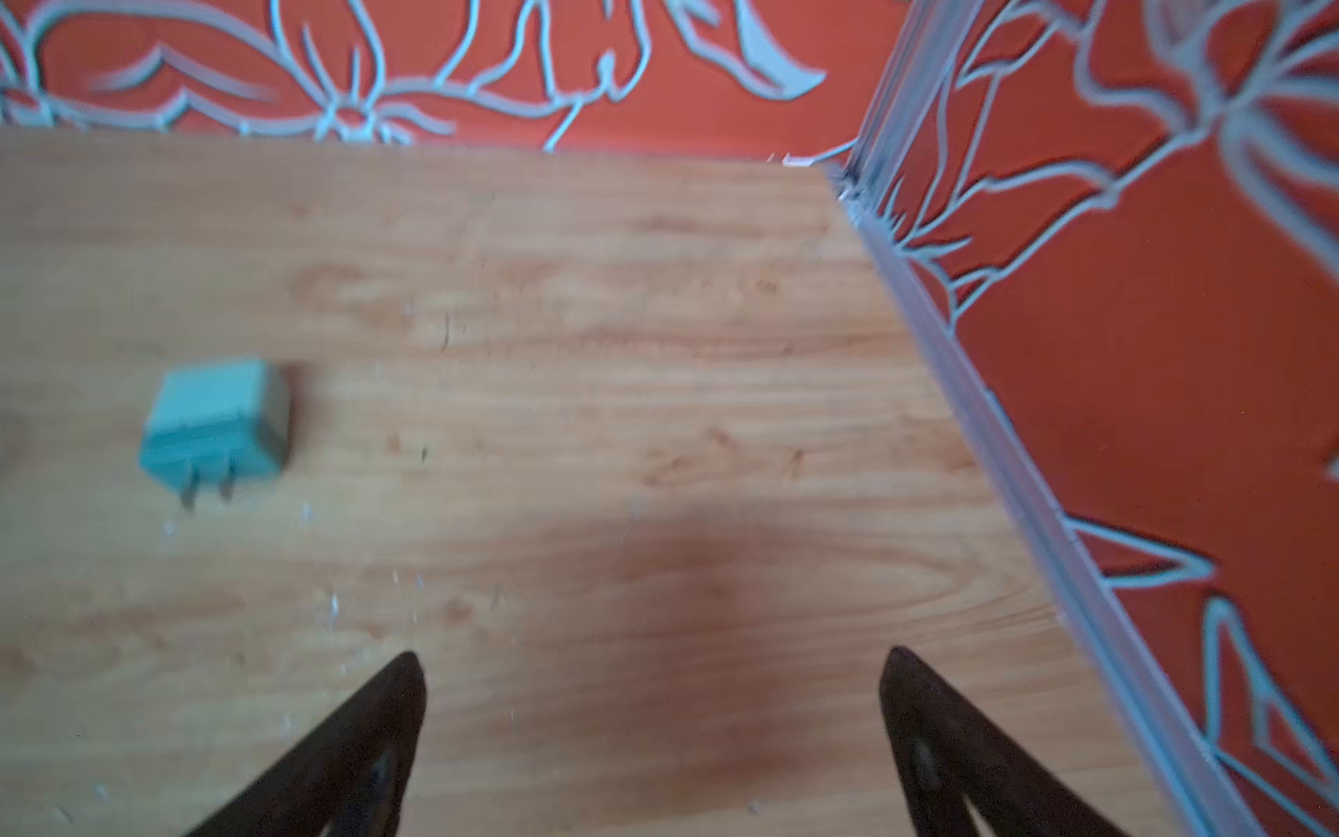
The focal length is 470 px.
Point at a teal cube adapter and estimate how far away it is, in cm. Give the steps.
Location: (216, 428)
Opposite edges: (205, 364), (225, 498)
Apparent size = √((225 − 205)² + (498 − 364)²) = 135 px
Actual size ≈ 5.6 cm
Depth = focal length × actual size ÷ apparent size = 470 × 5.6 ÷ 135 = 19.5 cm
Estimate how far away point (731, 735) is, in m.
0.171
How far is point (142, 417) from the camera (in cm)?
22.1
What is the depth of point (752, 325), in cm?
29.6
